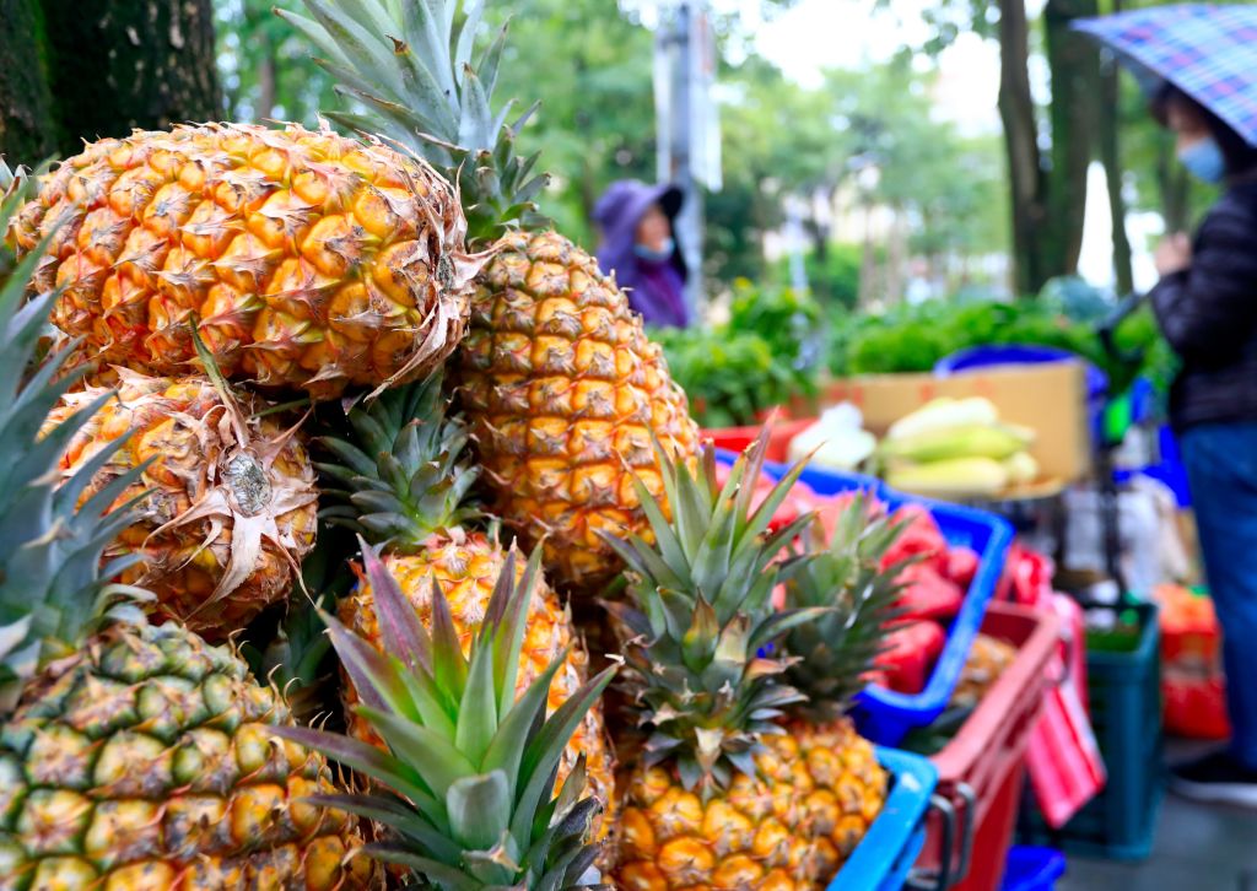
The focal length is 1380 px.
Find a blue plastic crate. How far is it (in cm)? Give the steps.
Location: (945, 675)
Opposite edges: (921, 500), (928, 723)
Span in the image = √((928 − 921)² + (723 − 500)²) = 223 px
Actual span ≈ 22.3 cm
Distance = focal length × actual span / span in the image = 1380 × 22.3 / 223 = 138.0 cm
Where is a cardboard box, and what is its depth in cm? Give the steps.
Location: (1010, 398)
Opposite edges: (830, 384), (1089, 420)
Span in the image = √((1089 − 830)² + (420 − 384)²) = 261 px
Actual span ≈ 41.5 cm
Distance = focal length × actual span / span in the image = 1380 × 41.5 / 261 = 219.4 cm
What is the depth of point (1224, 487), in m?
1.98
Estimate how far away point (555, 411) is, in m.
1.07
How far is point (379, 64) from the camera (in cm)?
110.1
